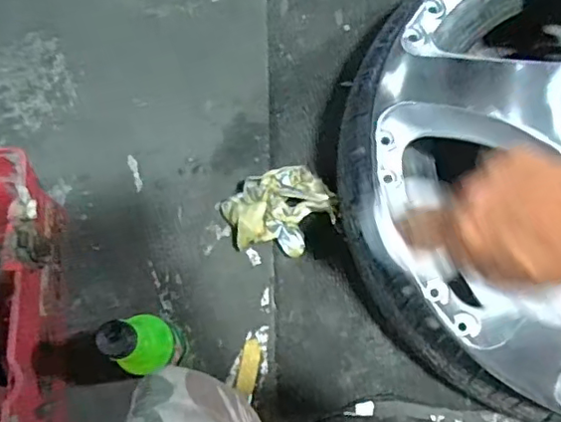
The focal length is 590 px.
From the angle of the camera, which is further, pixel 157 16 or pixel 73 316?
pixel 157 16

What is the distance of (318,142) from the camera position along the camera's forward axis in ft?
2.372

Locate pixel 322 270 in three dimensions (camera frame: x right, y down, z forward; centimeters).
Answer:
(4.9, 6.9, 68.2)

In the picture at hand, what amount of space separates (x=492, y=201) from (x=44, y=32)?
63.1 cm

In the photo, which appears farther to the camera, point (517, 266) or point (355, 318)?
point (355, 318)

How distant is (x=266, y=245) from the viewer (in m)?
0.685

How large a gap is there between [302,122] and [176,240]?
211 millimetres

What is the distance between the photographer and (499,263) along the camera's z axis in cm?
36.2

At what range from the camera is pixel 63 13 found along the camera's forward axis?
30.14 inches

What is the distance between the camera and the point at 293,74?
74.5 centimetres

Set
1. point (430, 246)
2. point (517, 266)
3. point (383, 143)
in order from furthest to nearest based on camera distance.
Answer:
point (383, 143), point (430, 246), point (517, 266)

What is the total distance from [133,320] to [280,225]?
0.670 ft

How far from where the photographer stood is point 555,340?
42.7 cm

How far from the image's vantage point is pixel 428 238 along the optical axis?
417 mm

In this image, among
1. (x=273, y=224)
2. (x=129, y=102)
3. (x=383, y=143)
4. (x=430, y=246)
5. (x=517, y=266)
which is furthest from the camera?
(x=129, y=102)

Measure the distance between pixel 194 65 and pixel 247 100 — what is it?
0.084 metres

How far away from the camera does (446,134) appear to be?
0.480m

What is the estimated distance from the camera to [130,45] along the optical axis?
755mm

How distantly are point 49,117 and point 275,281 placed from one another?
0.349m

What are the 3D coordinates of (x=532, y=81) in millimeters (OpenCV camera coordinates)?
(216, -111, 502)

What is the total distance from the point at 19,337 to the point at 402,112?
0.379 metres

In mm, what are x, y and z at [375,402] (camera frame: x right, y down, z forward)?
(104, 210, 643)

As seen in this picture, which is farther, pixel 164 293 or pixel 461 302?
pixel 164 293
